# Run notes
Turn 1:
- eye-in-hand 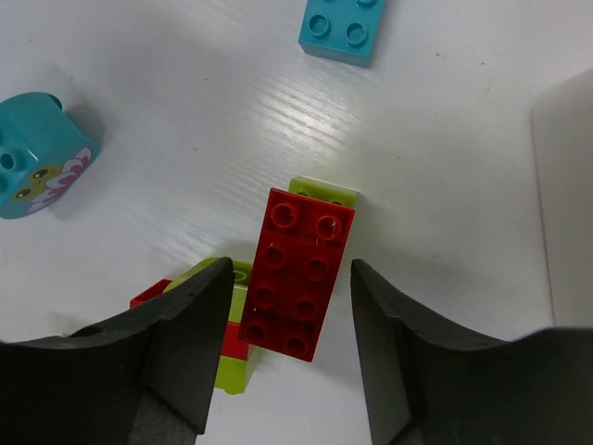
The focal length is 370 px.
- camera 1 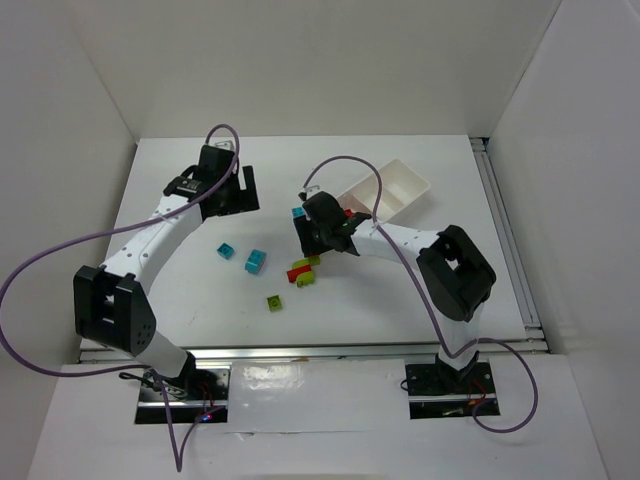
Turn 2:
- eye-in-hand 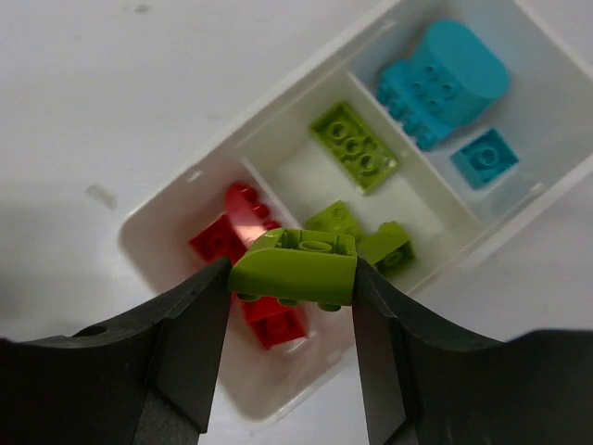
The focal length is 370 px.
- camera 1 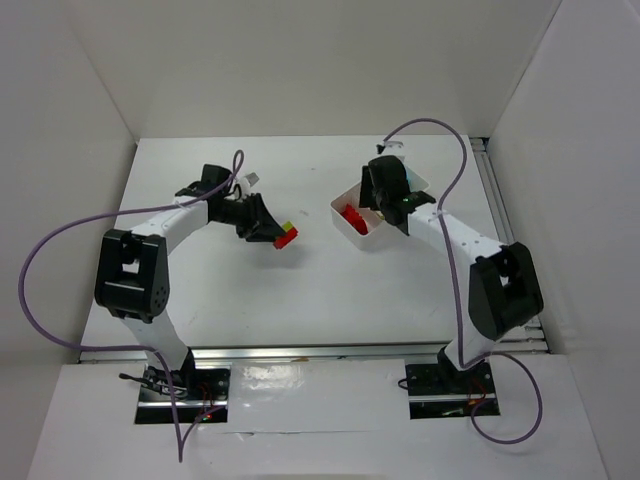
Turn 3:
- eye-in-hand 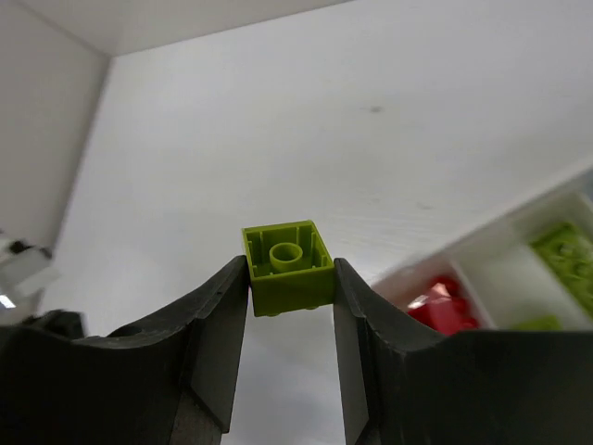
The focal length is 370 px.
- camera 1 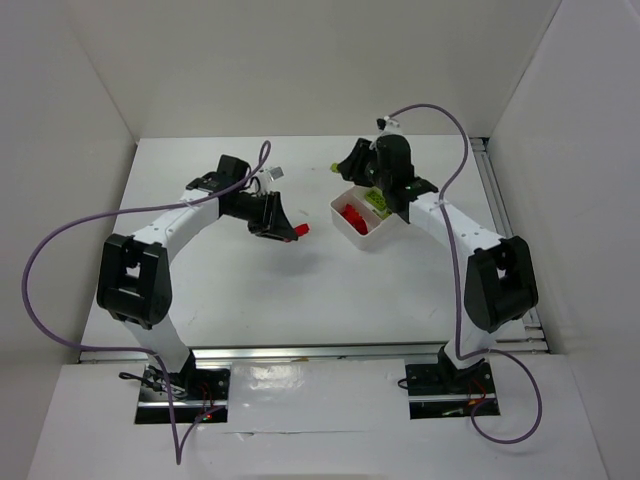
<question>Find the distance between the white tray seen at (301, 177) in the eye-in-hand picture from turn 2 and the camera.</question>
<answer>roughly 28.8 centimeters</answer>
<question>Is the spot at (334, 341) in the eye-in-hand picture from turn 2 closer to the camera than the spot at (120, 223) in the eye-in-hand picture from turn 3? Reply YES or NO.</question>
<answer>YES</answer>
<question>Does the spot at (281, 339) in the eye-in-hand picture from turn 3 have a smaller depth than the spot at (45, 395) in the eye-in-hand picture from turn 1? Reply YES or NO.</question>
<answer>NO</answer>
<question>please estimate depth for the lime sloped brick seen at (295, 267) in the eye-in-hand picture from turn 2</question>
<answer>roughly 13.1 centimeters</answer>
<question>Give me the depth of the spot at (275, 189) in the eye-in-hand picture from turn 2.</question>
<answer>roughly 28.7 centimeters</answer>
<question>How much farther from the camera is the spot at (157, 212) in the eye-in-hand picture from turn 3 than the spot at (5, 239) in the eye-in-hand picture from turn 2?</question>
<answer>20.9 centimeters</answer>
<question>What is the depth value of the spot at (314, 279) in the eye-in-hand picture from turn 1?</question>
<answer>roughly 13.2 centimeters</answer>
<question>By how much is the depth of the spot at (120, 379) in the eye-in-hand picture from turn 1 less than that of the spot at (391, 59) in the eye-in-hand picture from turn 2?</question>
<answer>19.6 centimeters</answer>
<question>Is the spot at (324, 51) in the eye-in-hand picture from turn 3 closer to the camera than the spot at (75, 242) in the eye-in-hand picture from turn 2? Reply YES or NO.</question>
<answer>NO</answer>
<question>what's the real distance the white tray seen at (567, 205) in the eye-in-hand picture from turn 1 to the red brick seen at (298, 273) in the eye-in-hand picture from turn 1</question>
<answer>roughly 11.4 centimeters</answer>
